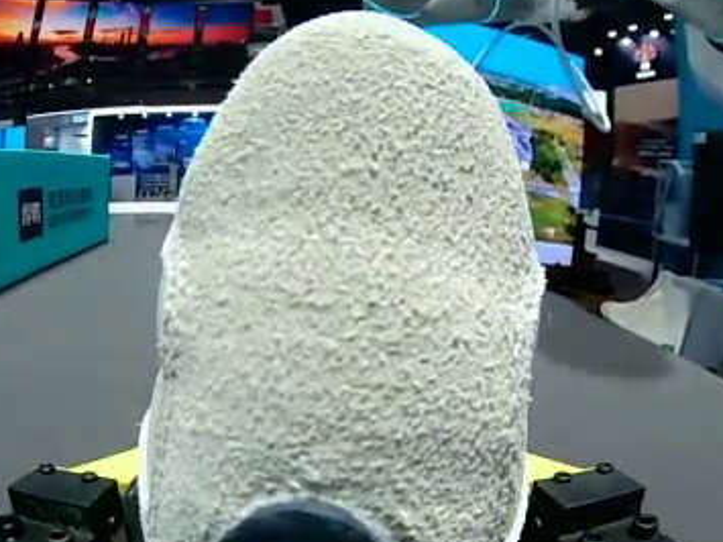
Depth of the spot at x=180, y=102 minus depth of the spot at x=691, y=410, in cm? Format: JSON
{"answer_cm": 456}
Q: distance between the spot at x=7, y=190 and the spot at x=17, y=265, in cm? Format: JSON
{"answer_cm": 8}
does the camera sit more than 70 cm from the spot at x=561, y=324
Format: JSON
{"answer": false}
